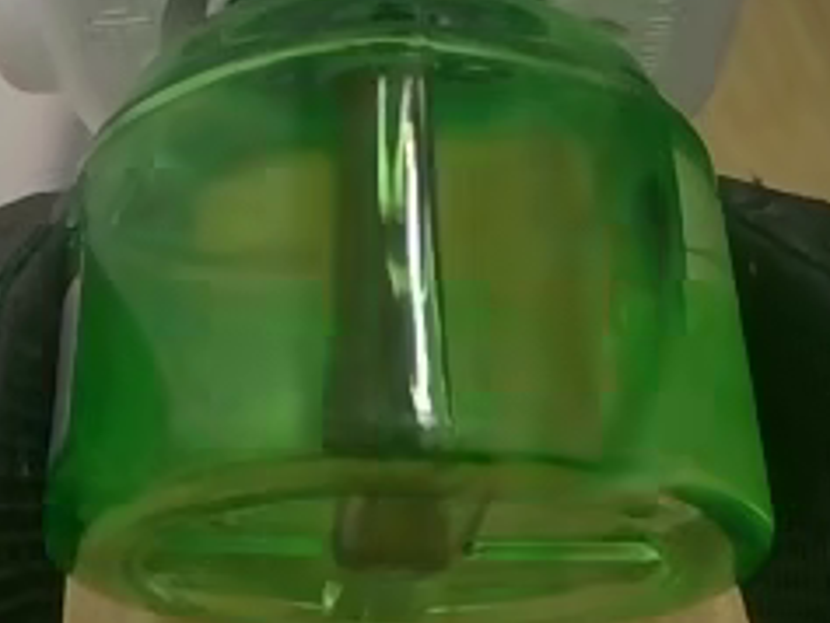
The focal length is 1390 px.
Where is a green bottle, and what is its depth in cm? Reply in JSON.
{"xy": [411, 372], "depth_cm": 6.8}
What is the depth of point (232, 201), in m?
0.074
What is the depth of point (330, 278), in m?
0.071
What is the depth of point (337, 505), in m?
0.072
